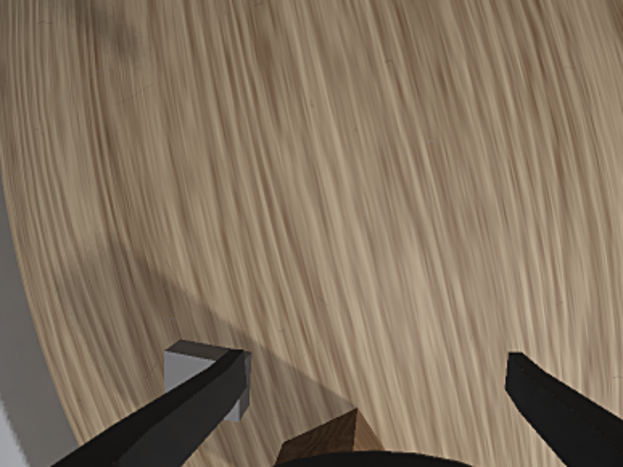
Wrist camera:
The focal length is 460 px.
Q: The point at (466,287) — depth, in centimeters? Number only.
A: 23.4
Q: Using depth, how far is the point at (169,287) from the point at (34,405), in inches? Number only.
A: 14.5
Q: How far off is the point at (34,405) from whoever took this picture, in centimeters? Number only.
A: 46.2
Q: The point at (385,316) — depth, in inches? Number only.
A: 9.5
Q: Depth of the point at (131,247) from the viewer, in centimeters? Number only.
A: 26.0
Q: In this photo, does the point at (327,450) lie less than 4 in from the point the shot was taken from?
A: No.
